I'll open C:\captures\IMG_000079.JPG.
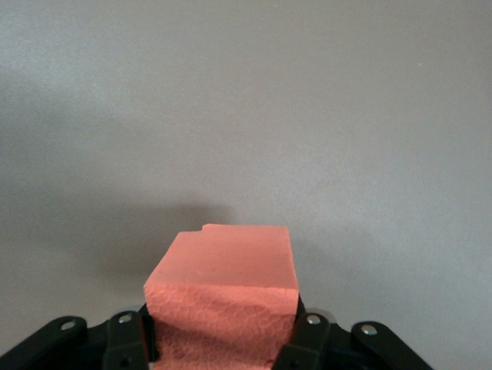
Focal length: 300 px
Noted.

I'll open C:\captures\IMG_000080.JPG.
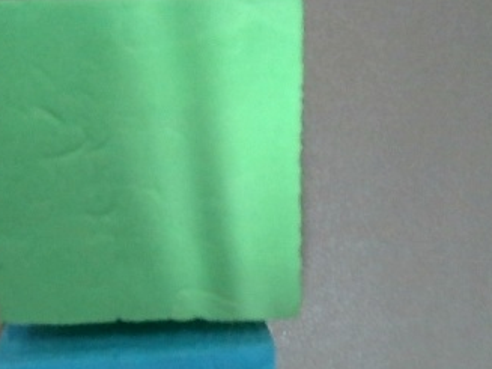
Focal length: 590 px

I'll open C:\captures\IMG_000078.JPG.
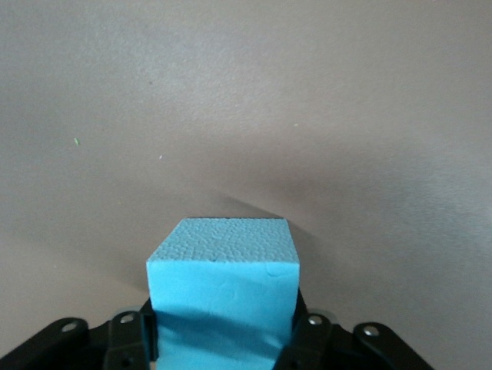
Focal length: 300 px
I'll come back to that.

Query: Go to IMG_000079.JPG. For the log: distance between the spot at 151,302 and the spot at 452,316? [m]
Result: That's roughly 0.285 metres.
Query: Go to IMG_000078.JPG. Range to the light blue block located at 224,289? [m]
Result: That's 0.117 metres.
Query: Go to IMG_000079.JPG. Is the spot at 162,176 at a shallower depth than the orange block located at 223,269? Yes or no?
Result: no
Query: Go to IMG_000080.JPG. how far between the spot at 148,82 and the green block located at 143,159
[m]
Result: Straight line: 0.013 metres.
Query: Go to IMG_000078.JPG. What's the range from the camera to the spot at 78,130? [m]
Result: The depth is 0.167 metres.
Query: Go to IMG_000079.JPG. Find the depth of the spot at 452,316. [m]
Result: It's roughly 0.272 metres from the lens.
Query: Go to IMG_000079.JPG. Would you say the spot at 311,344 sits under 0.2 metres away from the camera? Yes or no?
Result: yes
